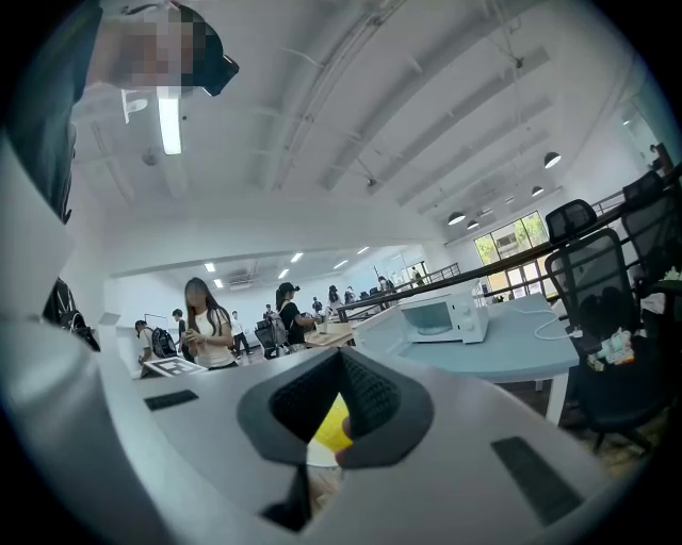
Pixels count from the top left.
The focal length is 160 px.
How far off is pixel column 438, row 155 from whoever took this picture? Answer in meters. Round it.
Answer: 3.36 m.
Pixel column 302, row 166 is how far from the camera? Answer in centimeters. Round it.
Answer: 282 cm.
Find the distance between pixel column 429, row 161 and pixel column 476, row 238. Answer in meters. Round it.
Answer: 4.07 m.
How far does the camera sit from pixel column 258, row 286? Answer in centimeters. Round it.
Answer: 590 cm.
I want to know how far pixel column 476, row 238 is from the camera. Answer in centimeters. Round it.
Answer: 538 cm.
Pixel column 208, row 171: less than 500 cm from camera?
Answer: Yes.
